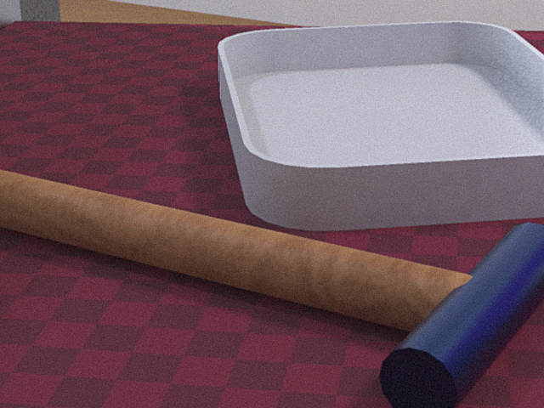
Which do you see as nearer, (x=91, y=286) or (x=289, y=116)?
(x=91, y=286)

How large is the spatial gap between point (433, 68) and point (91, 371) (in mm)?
395

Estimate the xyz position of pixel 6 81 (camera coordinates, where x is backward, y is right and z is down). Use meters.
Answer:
(-0.732, -0.169, -0.078)

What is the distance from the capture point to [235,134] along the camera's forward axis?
574 millimetres

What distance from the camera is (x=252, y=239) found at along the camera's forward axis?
441 mm

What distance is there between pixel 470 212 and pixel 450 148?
88 mm

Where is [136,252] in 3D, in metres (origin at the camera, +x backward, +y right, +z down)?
(-0.466, -0.055, 0.020)

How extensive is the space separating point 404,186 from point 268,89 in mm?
210

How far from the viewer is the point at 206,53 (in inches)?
30.82

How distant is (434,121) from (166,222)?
222mm

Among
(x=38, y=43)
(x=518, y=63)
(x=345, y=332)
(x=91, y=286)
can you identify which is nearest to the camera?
(x=345, y=332)

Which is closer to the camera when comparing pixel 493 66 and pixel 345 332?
pixel 345 332

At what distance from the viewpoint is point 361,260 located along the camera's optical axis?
42.0cm

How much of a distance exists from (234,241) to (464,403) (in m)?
0.114

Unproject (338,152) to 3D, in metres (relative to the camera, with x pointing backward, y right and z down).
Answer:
(-0.589, 0.034, -0.026)

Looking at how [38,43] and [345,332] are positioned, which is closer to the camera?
[345,332]

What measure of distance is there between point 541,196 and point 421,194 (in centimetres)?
5.5

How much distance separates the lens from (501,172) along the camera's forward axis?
50.4 centimetres

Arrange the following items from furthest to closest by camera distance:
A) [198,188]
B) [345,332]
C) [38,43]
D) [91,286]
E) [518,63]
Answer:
[38,43]
[518,63]
[198,188]
[91,286]
[345,332]

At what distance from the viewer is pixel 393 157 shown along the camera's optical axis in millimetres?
581

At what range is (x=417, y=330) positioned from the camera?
1.219 ft

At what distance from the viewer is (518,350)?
0.407 metres

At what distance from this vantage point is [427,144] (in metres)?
0.597
